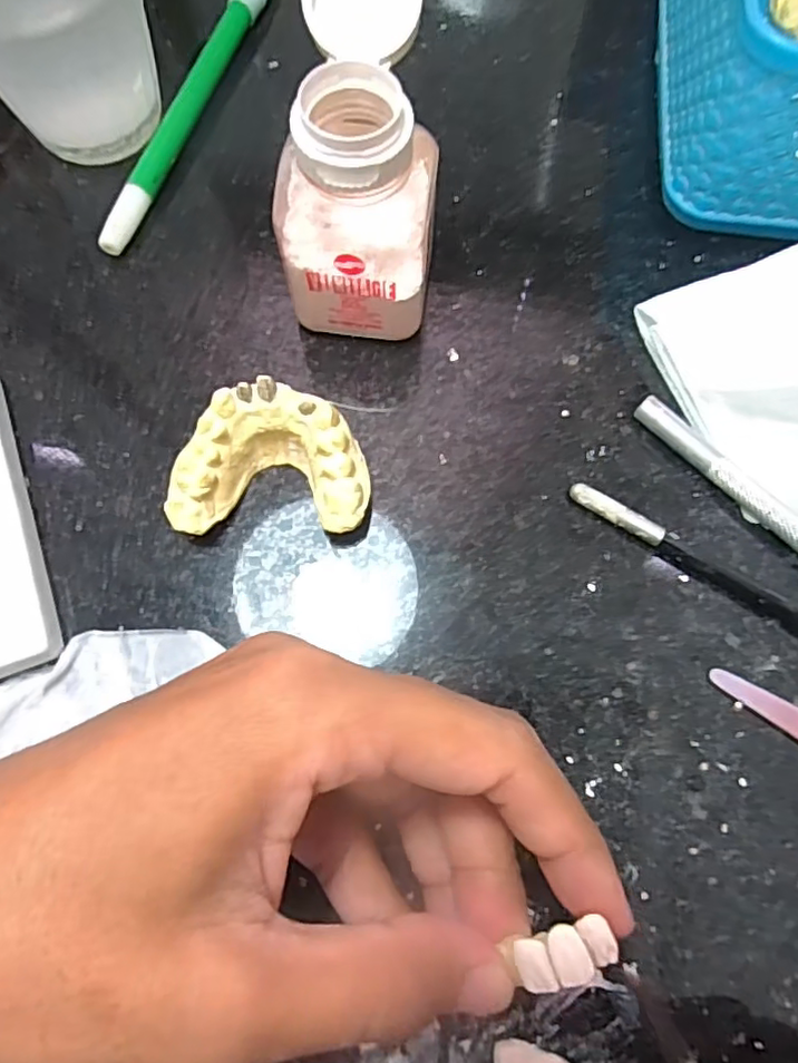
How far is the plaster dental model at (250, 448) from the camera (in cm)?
18.8
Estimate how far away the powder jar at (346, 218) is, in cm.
18.6
